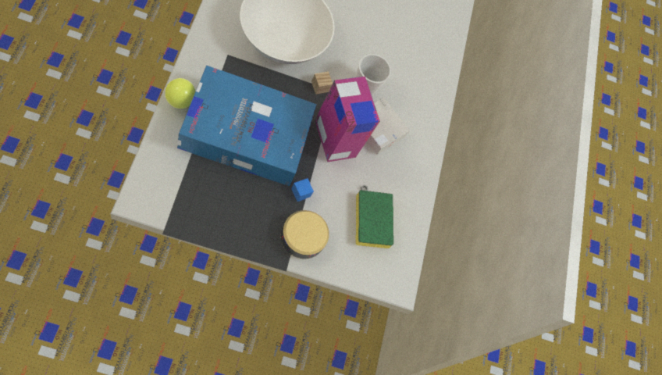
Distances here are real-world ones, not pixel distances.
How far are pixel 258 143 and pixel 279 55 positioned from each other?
9.67 inches

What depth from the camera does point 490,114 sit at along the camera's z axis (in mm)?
1740

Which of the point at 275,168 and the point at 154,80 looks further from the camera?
the point at 154,80

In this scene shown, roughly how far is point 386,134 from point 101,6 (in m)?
1.323

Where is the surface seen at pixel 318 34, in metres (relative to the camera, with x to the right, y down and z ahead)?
(-0.027, -0.318, 1.400)

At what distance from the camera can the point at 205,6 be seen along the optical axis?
4.547 ft

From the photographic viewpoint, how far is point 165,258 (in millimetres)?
1951

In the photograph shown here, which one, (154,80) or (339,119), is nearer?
(339,119)

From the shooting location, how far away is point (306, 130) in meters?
1.262

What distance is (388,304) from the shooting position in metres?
1.247

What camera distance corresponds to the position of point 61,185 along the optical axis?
76.99 inches

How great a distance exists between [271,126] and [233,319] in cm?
86.1

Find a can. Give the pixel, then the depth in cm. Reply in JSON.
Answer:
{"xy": [304, 234], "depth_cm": 121.2}

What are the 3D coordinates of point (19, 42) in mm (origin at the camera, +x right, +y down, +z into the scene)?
(-971, -451, 2092)

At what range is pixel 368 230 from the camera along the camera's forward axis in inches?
49.48

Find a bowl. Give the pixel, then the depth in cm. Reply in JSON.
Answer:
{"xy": [287, 28], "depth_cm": 141.1}

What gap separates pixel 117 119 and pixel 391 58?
1.009 metres

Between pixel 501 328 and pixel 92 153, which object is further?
pixel 92 153

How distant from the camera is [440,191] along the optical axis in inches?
76.59
